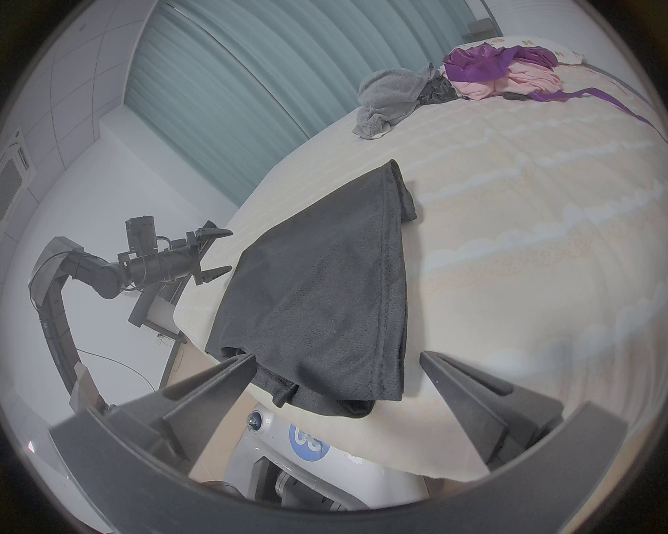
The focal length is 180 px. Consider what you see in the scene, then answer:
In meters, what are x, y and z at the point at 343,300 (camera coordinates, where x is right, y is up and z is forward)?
(0.007, -0.024, 0.130)

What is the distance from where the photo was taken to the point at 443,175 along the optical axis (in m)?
0.161

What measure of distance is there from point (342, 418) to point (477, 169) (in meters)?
0.243

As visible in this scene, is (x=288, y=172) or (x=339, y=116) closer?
(x=288, y=172)

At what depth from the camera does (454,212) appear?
13.1 cm

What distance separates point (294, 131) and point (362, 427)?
196.1 centimetres

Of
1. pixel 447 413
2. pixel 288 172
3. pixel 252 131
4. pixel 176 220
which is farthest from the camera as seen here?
pixel 176 220

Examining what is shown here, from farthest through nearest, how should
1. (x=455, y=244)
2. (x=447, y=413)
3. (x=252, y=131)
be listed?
(x=252, y=131) → (x=455, y=244) → (x=447, y=413)

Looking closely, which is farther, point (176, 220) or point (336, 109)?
point (176, 220)

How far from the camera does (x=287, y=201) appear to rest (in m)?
0.441

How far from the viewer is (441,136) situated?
0.202 m

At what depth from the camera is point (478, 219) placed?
0.374 feet

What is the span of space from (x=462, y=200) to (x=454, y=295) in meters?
0.091

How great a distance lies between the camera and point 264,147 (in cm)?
160.9

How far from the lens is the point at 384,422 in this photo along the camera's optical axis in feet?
0.274

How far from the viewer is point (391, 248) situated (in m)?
0.123

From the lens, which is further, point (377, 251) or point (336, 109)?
point (336, 109)

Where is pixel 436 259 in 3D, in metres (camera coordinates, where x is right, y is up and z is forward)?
(0.075, 0.006, 0.121)

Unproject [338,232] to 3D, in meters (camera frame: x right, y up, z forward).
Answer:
(0.005, 0.034, 0.172)

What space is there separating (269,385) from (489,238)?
8.20 inches

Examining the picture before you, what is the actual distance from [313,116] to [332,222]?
168.7cm

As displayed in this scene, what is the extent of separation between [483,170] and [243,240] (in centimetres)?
56.3

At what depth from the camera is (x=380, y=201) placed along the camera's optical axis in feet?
0.524
